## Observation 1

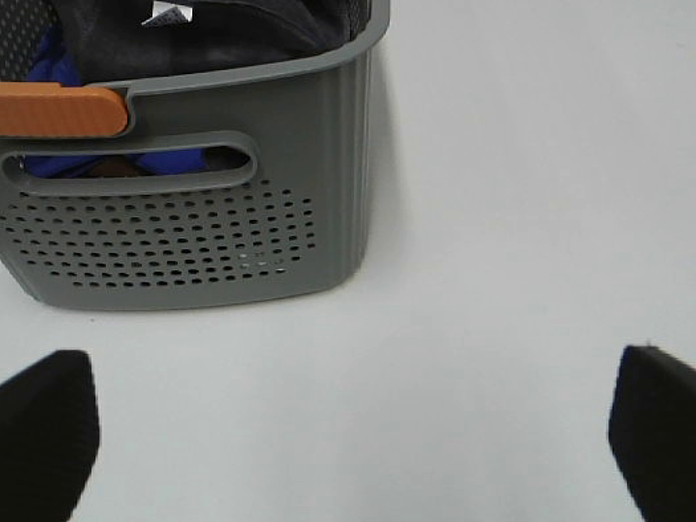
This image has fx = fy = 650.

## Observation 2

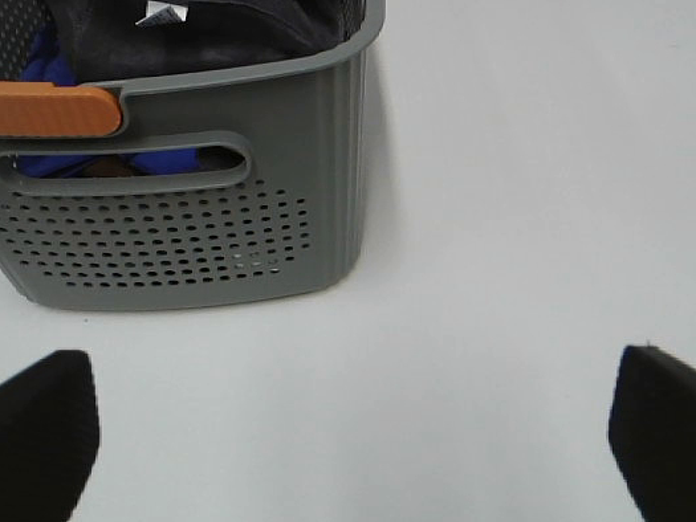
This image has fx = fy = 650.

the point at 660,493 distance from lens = 10.8cm
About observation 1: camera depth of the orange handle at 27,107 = 27.7cm
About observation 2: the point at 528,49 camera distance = 61.4cm
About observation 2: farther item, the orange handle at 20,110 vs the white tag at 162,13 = The white tag
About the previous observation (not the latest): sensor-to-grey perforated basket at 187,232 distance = 36.4cm
